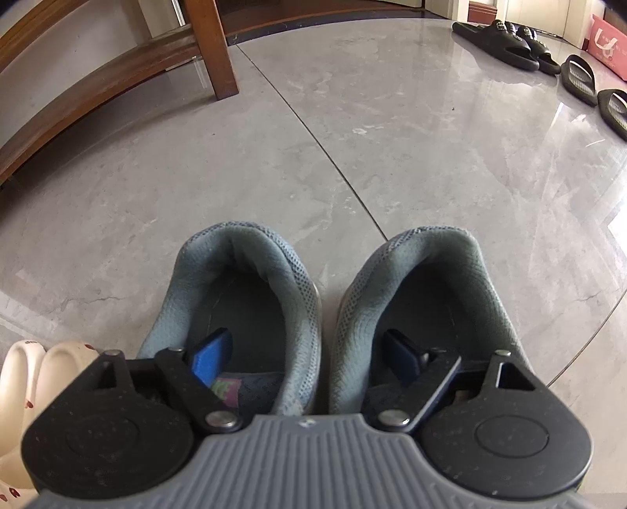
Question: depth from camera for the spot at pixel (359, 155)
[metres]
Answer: 0.271 metres

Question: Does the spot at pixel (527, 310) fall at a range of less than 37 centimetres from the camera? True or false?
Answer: true

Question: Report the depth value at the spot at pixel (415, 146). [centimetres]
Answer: 27.2 centimetres

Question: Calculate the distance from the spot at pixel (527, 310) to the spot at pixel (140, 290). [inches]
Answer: 12.3 inches

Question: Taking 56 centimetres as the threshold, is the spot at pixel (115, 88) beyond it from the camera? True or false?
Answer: false

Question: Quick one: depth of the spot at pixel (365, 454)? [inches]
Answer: 1.9 inches

